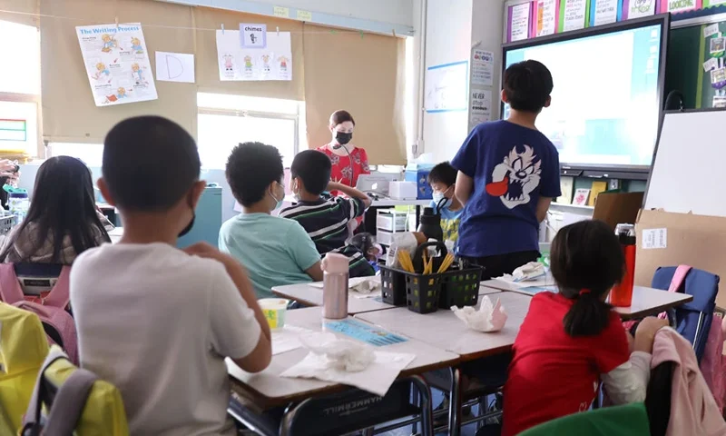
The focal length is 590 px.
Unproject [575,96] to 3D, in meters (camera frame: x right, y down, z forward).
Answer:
(1.52, -0.86, 4.23)

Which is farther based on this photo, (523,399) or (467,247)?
(467,247)

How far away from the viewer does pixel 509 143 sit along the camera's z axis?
207 cm

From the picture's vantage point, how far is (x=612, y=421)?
82 cm

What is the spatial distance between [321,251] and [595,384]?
1264 millimetres

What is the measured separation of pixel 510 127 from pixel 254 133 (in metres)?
3.58

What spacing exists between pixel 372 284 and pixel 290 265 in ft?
0.94

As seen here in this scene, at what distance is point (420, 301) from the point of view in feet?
5.52

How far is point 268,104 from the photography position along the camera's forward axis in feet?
17.4

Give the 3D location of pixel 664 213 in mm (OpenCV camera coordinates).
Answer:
(1560, -21, 3061)

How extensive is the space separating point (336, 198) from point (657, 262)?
1.76 m

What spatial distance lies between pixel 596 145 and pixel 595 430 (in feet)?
11.9

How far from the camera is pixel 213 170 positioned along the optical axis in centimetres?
484

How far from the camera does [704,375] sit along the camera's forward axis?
6.00 ft

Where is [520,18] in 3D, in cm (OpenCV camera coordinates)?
(129, -163, 484)

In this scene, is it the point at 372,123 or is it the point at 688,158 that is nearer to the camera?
the point at 688,158

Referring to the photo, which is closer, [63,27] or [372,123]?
[63,27]

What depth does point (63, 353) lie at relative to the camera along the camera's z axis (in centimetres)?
104

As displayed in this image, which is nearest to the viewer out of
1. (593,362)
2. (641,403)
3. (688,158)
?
(641,403)

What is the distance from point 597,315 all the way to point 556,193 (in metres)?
0.97

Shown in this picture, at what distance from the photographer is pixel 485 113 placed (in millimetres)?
5105

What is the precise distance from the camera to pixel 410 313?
5.54 feet

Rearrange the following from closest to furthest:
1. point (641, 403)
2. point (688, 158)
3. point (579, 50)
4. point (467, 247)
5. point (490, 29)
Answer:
point (641, 403), point (467, 247), point (688, 158), point (579, 50), point (490, 29)
